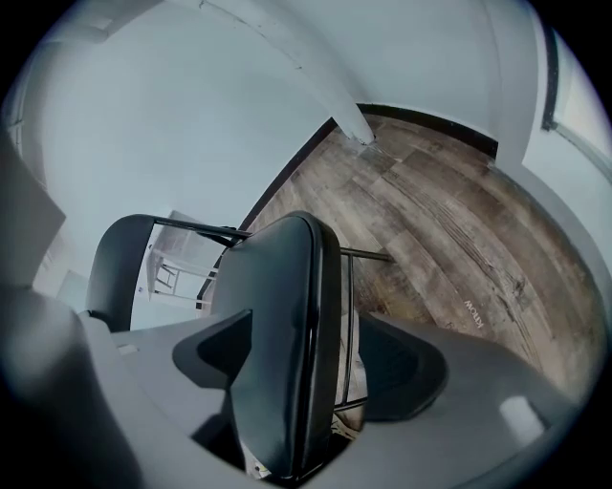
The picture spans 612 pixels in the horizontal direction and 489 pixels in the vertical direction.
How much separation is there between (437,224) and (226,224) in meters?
1.62

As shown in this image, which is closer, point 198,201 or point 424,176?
point 424,176

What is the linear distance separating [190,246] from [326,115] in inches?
74.79

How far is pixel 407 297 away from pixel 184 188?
1623 mm

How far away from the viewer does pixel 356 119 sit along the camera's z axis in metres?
0.58

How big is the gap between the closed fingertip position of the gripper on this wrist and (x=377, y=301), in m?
0.45

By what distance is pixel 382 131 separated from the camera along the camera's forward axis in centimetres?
63.8

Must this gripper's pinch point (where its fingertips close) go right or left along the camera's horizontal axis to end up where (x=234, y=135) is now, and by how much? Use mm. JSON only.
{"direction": "left", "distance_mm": 494}

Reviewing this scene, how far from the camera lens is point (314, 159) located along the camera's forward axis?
1022 mm

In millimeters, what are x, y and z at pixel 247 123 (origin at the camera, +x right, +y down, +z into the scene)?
(-400, -858, 819)

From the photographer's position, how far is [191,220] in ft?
4.03

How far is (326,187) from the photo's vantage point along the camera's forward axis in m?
0.82

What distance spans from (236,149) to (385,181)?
104.9cm

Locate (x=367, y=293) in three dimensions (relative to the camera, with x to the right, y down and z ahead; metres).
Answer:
(0.230, 0.180, 0.478)

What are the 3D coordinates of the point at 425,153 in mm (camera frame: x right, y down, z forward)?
(518, -386, 447)

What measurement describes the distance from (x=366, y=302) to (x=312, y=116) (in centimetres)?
125.6

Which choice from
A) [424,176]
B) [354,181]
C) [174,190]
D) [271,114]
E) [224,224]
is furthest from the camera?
[224,224]

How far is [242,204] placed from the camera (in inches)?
50.91

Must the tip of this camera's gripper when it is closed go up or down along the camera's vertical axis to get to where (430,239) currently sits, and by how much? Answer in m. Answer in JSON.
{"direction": "up", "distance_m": 0.067}

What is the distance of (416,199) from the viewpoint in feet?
1.46

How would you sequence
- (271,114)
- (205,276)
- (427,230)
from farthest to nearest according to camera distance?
1. (205,276)
2. (271,114)
3. (427,230)

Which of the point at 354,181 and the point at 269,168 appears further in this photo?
the point at 269,168

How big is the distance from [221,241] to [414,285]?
60.5 centimetres

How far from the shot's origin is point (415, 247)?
41.0cm

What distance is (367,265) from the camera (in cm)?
51.2

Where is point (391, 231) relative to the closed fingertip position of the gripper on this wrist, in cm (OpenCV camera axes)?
(33.3, -9.8, 37.9)

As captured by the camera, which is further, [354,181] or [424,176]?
[354,181]
